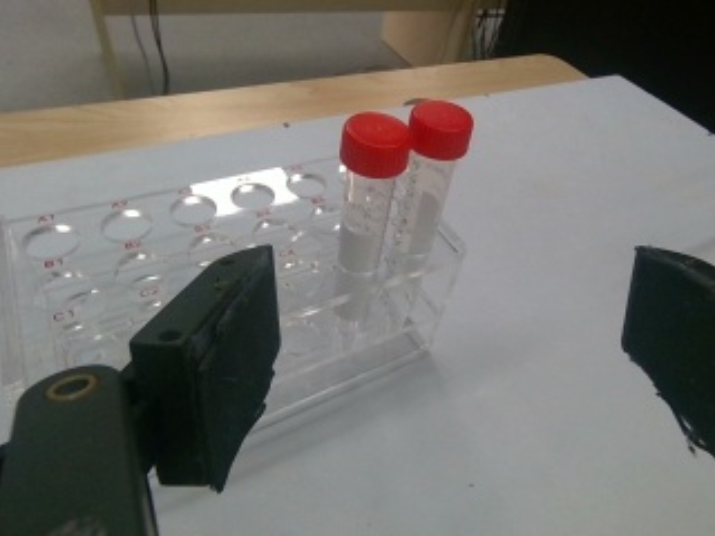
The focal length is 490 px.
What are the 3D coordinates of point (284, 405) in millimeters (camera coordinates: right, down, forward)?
(-32, 61, 219)

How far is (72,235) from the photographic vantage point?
18.2 centimetres

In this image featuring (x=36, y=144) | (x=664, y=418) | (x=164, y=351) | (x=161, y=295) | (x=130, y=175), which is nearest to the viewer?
(x=164, y=351)

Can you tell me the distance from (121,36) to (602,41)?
1.615m

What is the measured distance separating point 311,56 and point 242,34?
1.104 feet

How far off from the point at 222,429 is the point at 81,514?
0.090 ft

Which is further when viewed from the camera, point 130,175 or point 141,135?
point 141,135

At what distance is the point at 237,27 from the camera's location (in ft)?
7.160

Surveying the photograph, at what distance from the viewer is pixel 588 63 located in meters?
1.138

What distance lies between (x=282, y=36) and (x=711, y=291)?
2.358 metres

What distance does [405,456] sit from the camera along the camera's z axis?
20.7cm

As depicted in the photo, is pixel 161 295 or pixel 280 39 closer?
pixel 161 295

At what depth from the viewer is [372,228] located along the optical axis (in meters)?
0.165

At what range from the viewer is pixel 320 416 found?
8.53 inches

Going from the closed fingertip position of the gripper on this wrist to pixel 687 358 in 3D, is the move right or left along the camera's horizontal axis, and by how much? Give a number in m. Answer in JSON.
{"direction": "right", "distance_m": 0.035}

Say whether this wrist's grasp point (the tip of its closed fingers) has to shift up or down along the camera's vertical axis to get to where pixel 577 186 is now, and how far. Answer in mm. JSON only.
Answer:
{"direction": "up", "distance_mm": 66}

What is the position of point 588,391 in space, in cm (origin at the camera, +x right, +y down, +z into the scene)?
(11.8, 6.3, 23.6)

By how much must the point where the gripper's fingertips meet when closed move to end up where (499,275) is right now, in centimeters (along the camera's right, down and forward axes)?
(6.6, 0.3, 17.8)

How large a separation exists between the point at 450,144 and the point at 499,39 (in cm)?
147.4

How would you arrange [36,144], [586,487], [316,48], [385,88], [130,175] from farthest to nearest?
[316,48], [385,88], [36,144], [130,175], [586,487]

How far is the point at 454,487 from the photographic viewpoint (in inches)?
7.84

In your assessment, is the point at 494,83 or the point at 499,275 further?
the point at 494,83

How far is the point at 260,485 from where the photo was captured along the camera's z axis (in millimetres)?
195

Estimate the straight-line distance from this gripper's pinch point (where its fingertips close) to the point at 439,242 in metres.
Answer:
0.088

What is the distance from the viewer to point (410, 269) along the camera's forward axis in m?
0.189

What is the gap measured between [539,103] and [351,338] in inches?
14.02

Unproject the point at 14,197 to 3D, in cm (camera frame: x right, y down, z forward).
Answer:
(-19.5, -4.0, 29.5)
